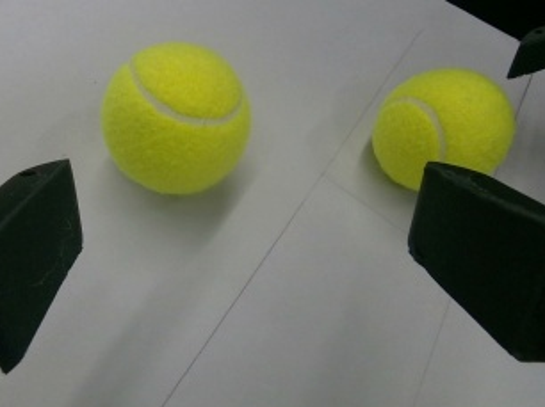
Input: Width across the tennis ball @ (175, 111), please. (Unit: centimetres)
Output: Edge to edge, the tennis ball @ (175, 111) spans 6.1 cm.
